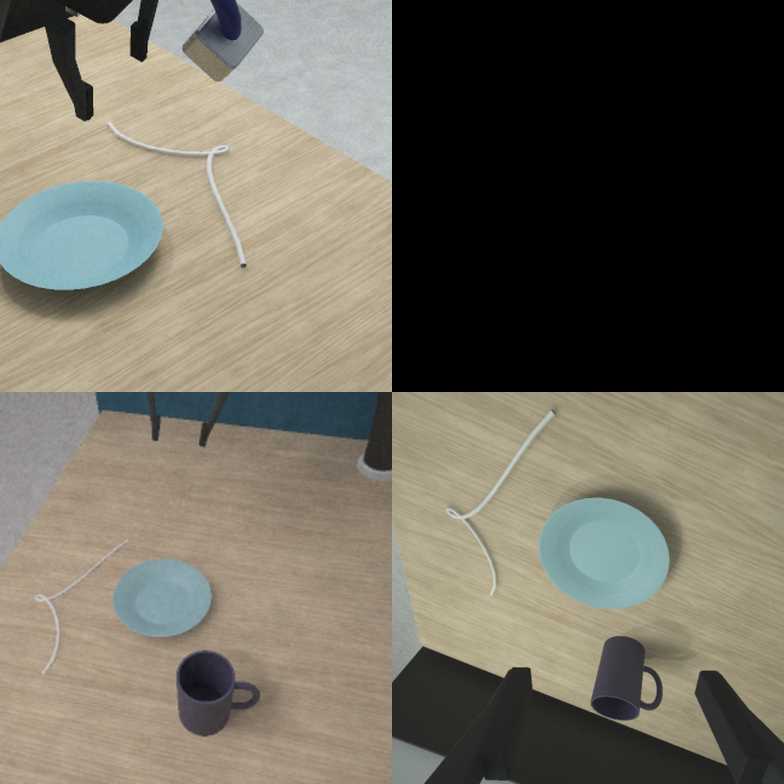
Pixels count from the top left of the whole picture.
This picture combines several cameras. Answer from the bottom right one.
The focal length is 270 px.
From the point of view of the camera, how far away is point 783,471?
0.250 meters

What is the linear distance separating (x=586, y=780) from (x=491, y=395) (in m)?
0.731

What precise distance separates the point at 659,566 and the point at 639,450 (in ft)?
0.437

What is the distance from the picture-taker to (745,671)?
443 mm

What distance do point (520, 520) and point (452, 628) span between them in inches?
13.66

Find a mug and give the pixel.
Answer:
(622,680)

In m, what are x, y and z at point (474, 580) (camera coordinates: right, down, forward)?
(-0.193, -0.013, 0.453)

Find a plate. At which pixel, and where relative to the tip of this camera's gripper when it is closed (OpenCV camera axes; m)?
[603,553], offset (0.011, -0.080, 0.252)

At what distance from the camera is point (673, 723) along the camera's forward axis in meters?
0.620

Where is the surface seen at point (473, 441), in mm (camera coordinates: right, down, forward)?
(-128, -164, 300)

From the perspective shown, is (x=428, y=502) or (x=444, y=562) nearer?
(x=428, y=502)

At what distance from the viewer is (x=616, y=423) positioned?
0.840 ft

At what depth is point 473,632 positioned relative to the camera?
0.563m

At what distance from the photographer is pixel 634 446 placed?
26.5cm

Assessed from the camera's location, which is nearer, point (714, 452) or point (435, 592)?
point (714, 452)

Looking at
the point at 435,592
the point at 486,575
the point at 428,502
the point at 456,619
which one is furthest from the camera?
the point at 456,619

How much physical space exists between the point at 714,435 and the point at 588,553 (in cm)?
18.7

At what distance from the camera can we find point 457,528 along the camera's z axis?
38.8 centimetres

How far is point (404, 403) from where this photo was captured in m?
0.290
